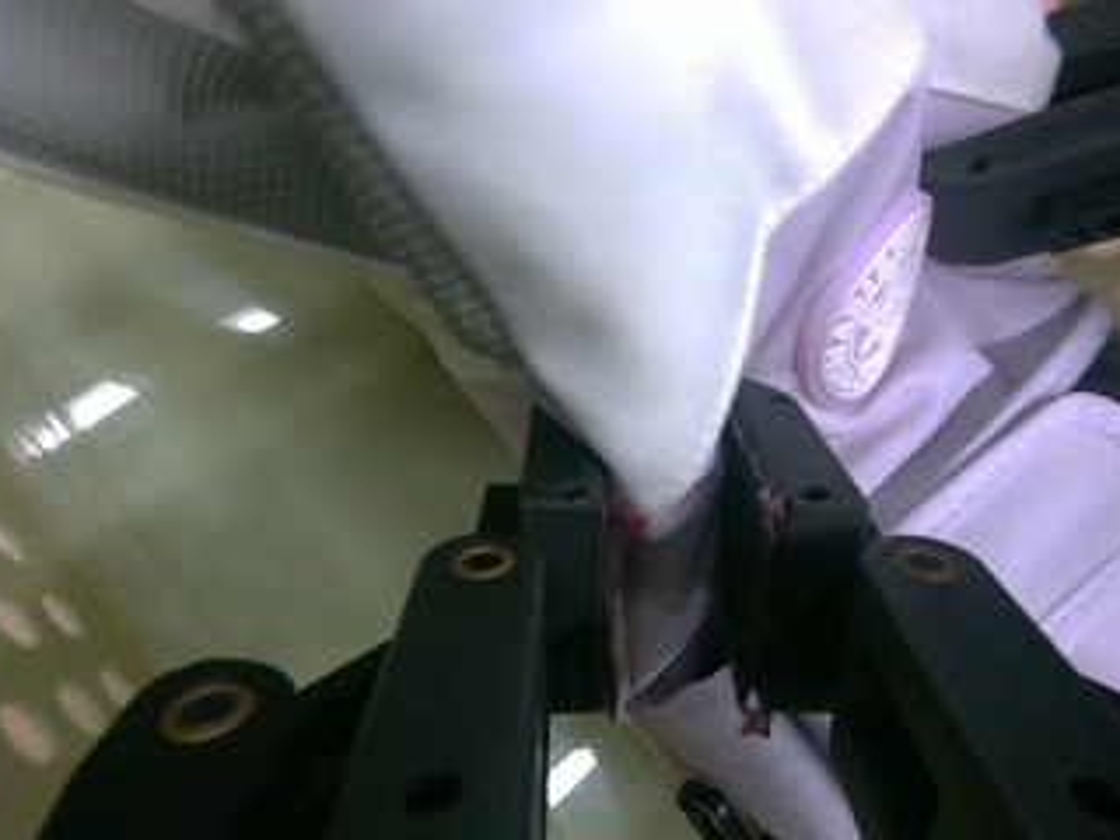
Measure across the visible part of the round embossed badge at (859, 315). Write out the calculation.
Physical size ~ 2.8 cm
Edges: (825, 396), (913, 190)
Size in pixels = sqrt((913 - 825)**2 + (396 - 190)**2) = 224 px
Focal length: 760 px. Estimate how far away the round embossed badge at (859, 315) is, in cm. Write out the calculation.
Distance = focal length * physical size / size in pixels = 760 * 2.8 / 224 = 9.5 cm
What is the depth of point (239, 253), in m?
0.158
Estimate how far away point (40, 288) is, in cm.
14.6
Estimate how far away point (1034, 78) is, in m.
0.110
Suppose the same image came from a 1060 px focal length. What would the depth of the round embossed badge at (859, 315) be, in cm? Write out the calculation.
Distance = focal length * physical size / size in pixels = 1060 * 2.8 / 224 = 13.2 cm
